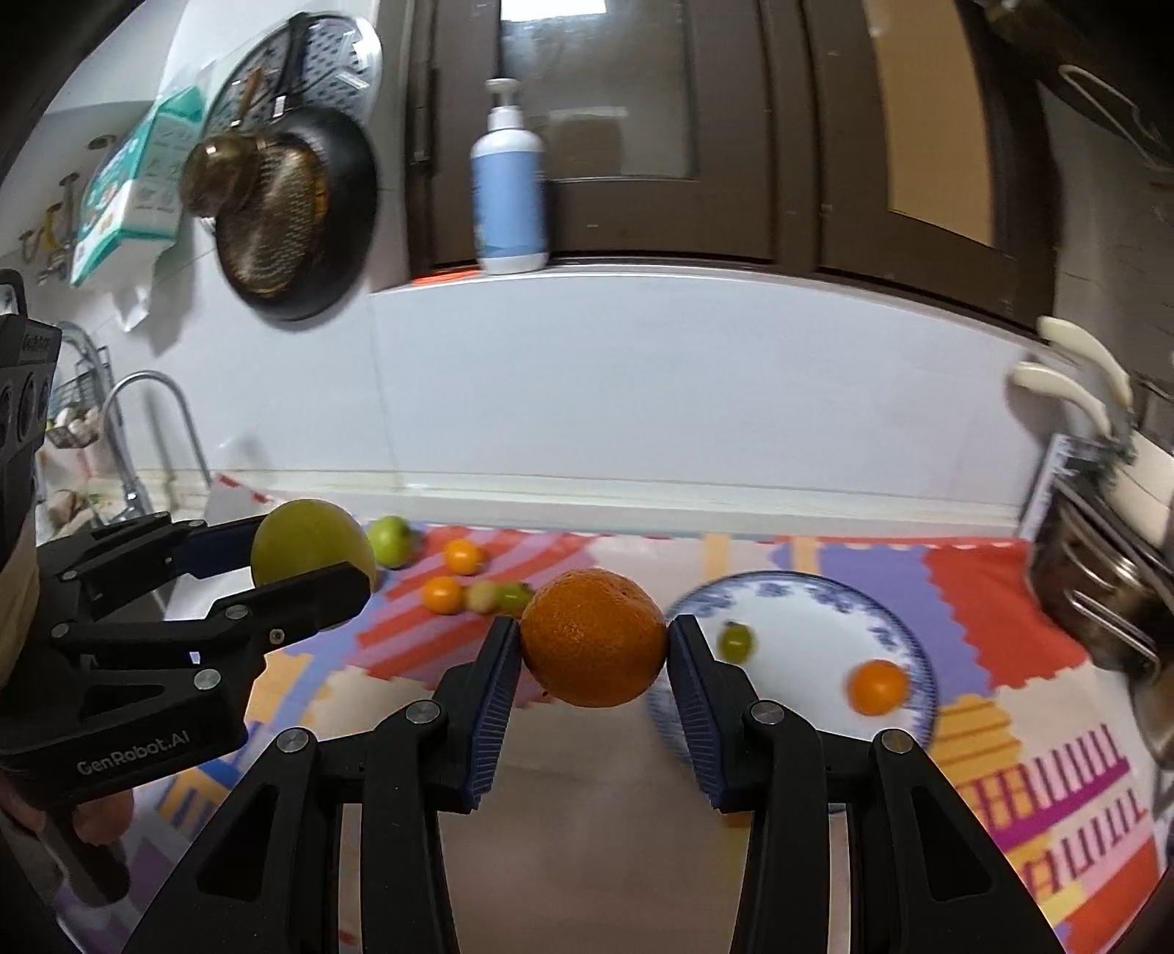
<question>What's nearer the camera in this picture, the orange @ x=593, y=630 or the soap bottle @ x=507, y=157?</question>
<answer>orange</answer>
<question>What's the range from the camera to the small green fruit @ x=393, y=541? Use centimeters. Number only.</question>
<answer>37.4</answer>
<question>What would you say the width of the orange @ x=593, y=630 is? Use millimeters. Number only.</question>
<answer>35</answer>
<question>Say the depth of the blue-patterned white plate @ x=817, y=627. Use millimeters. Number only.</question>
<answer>310</answer>
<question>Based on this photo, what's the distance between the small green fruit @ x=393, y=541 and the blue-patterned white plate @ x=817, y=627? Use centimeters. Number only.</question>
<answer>36.1</answer>
